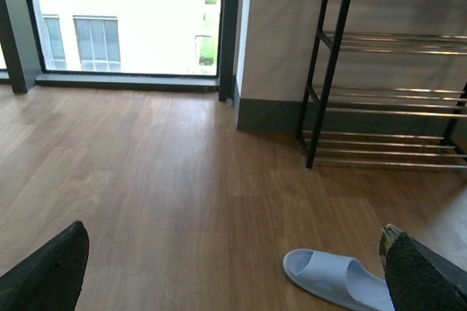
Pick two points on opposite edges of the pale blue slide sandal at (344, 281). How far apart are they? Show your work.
Physical size ≈ 9.0 cm
Opposite edges: (336, 303), (354, 258)
Size in pixels = √((354 − 336)² + (303 − 258)²) = 48 px
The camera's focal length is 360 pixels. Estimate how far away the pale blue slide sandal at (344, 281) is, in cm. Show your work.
Depth = focal length × physical size ÷ size in pixels = 360 × 9.0 ÷ 48 = 67.5 cm
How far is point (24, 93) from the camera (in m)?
1.529
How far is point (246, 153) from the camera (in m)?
1.110
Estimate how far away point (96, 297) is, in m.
0.673
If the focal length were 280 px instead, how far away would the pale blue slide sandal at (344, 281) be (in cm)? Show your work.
Depth = focal length × physical size ÷ size in pixels = 280 × 9.0 ÷ 48 = 52.5 cm
